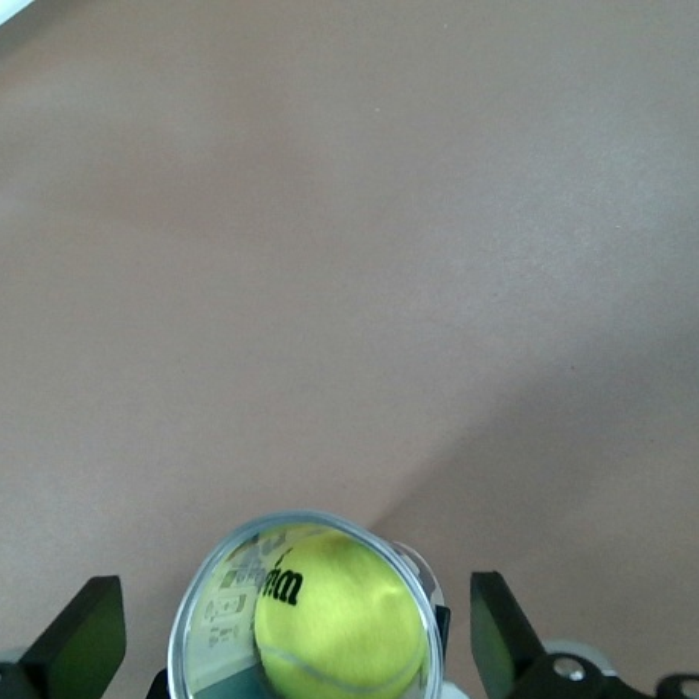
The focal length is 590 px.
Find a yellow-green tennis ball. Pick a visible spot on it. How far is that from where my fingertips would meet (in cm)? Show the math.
Where the fingertips would meet: at (297, 583), depth ≈ 16.4 cm
Yellow-green tennis ball: at (341, 640), depth ≈ 17.3 cm
Ahead = object depth − fingertip depth = 17.3 − 16.4 = 0.9 cm
Right of the fingertips ≈ 1.2 cm
Down from the fingertips ≈ 2.0 cm
Straight-line distance = √(ahead² + right² + down²) = √(0.9² + 1.2² + 2.0²) = 2.5 cm
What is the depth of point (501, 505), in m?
0.35
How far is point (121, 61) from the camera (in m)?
0.38
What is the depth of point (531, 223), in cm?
36.2
